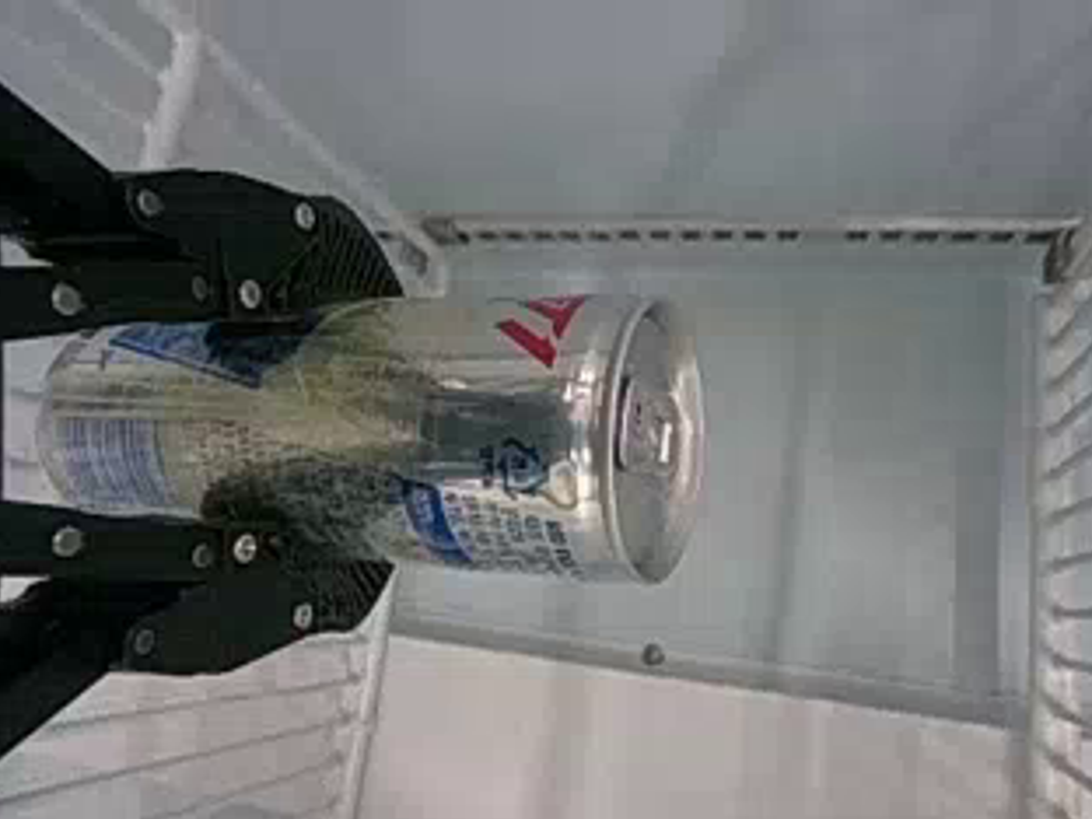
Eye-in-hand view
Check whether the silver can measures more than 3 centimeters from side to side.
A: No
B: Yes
B
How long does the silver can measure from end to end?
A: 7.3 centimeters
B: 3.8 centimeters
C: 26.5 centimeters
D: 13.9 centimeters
D
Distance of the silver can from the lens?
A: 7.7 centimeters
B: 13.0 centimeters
B
